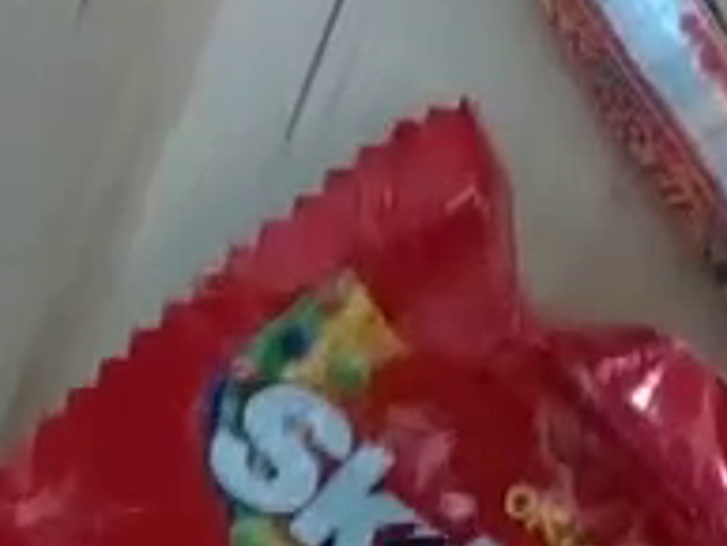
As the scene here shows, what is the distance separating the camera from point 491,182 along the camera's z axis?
0.366ft

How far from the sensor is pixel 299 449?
4.32 inches

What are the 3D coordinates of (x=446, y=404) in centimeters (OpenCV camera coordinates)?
(0.7, 1.2, 10.8)

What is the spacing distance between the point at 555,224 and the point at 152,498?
0.154 feet

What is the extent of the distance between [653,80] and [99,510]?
6.6cm

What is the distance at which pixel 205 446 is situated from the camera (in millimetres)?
112

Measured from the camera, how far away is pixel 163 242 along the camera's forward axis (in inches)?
4.99

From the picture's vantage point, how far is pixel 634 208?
124mm

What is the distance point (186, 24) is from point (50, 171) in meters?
0.019

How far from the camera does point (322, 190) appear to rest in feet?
0.375

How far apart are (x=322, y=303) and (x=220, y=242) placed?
1.9 centimetres

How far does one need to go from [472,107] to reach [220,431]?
37 mm

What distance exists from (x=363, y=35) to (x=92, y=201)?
31 mm

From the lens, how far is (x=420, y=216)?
11.1 cm

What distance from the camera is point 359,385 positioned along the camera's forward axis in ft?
0.359

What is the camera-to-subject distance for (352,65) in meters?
0.126

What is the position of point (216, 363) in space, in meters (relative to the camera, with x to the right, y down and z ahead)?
(-0.012, 0.008, 0.112)

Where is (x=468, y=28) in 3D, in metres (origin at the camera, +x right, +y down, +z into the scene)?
(0.011, -0.024, 0.126)
